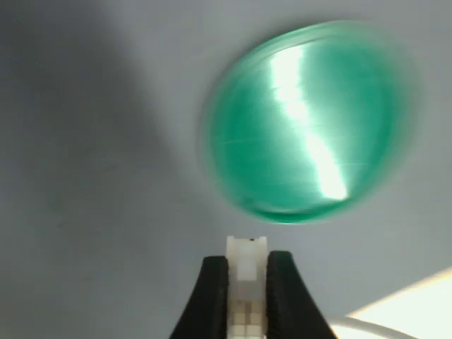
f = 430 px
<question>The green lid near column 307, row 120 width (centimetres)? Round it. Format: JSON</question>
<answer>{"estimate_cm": 10}</answer>
